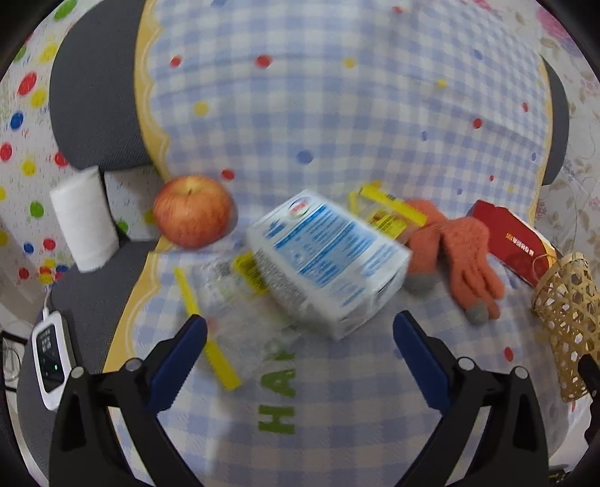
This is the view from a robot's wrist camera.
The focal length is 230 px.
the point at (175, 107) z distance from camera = 6.3 in
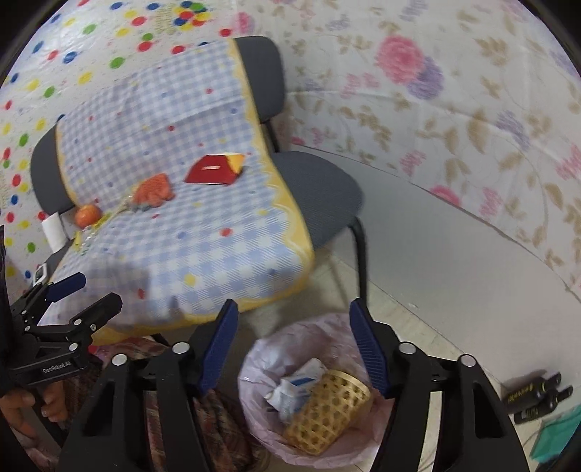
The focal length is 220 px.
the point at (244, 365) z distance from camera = 12.7 in
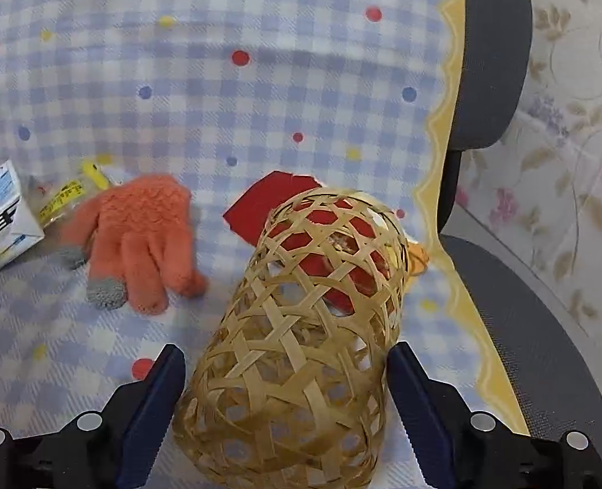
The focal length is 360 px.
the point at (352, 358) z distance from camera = 4.0 in
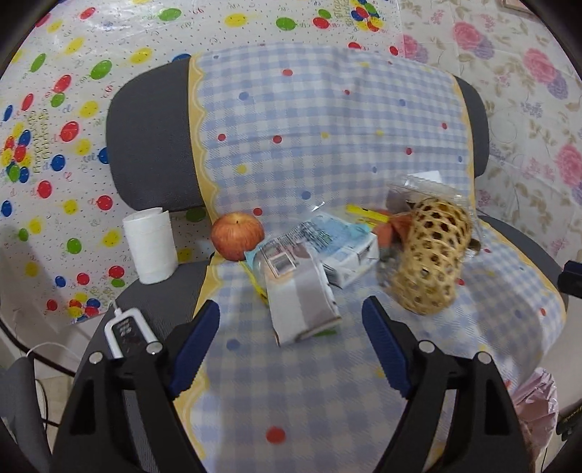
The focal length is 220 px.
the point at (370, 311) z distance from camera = 4.0 in
